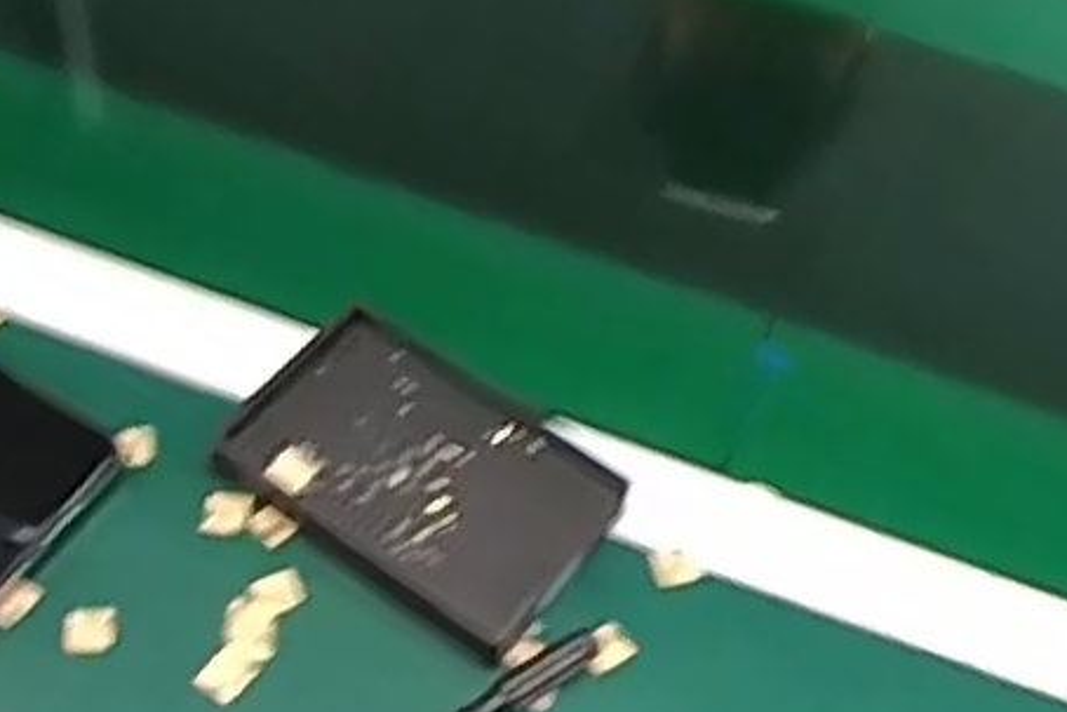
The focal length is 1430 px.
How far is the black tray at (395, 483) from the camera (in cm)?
54.9
